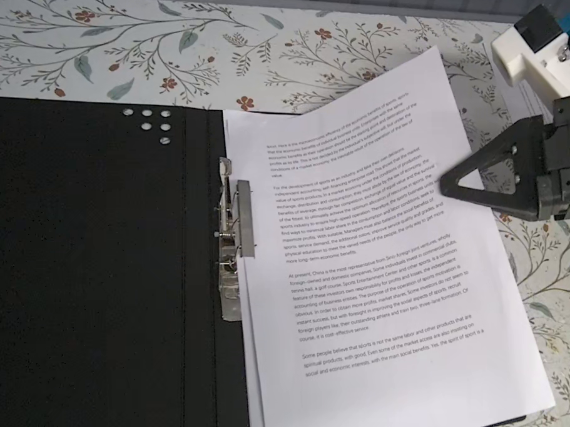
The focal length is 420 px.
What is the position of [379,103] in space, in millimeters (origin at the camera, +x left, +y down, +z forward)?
(-95, -100, 416)

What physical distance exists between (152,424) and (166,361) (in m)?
0.038

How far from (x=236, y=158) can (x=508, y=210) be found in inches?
9.47

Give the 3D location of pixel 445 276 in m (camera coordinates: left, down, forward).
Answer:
(-0.130, 0.047, 0.320)

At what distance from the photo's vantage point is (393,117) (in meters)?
0.397

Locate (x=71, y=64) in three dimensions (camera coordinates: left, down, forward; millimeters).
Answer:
(184, -122, 458)

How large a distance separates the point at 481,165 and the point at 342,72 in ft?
0.756

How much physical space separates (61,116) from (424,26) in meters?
0.423

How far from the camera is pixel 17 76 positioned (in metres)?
0.444

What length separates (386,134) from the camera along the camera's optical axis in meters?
0.397

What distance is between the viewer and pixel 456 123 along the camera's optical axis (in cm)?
35.2

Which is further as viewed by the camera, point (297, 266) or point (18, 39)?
point (18, 39)

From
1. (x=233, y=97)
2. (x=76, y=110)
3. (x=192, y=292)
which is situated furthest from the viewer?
(x=233, y=97)

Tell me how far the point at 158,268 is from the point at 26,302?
81mm

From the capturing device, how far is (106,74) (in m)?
0.455

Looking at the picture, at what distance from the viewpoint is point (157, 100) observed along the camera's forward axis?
44.3 cm

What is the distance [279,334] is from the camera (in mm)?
319

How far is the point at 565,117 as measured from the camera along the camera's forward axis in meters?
0.251

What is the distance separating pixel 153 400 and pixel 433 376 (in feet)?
0.647

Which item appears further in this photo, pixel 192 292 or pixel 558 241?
pixel 558 241

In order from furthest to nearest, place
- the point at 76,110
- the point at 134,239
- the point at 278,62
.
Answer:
the point at 278,62, the point at 76,110, the point at 134,239

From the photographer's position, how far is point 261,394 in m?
0.296
